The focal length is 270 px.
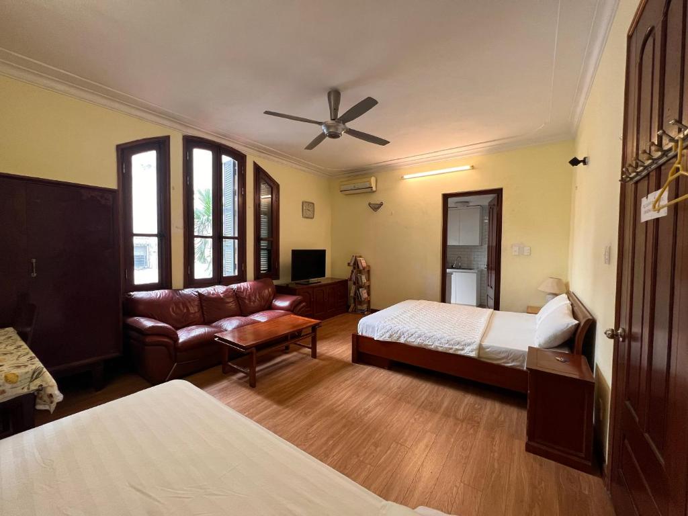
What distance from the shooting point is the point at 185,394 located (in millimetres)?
1379

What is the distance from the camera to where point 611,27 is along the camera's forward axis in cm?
182

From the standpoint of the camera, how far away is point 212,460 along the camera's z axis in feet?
3.16

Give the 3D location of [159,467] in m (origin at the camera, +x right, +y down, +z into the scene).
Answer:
(-0.63, 0.71, 0.94)

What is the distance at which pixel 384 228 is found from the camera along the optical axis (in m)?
5.36

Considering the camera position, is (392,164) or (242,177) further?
(392,164)

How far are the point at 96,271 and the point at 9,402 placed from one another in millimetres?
1346

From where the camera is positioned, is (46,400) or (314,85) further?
(314,85)

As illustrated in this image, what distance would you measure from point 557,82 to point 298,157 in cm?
364

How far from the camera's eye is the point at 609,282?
1663mm

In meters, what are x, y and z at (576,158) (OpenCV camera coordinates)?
(2.42, -1.03, 2.85)

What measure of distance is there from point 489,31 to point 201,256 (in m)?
3.92

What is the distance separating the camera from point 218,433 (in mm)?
1097

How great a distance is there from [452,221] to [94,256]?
6.35 metres

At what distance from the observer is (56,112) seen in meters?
2.60

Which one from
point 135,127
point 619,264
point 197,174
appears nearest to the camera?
point 619,264

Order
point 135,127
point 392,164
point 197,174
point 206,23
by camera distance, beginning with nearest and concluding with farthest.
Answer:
1. point 206,23
2. point 135,127
3. point 197,174
4. point 392,164

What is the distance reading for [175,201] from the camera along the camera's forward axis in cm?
350

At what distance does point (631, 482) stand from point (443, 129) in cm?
358

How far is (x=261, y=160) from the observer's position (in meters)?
4.57

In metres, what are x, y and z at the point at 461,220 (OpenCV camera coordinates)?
(2.74, -0.88, 6.37)

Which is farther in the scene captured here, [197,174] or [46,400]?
[197,174]

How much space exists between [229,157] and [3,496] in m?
4.04
